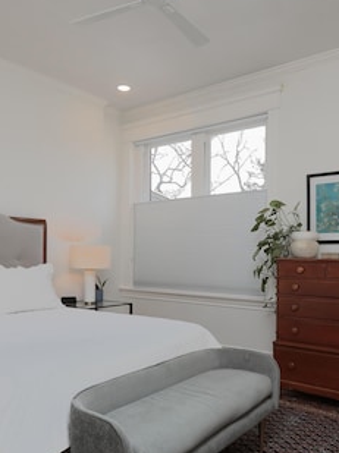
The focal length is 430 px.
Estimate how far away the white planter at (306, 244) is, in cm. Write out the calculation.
Edge pixels: (290, 244), (319, 244)
Physical span ≈ 24.5 cm
Span in the image = 319 - 290 = 29 px
Depth = focal length × physical span / span in the image = 430 × 24.5 / 29 = 363.3 cm
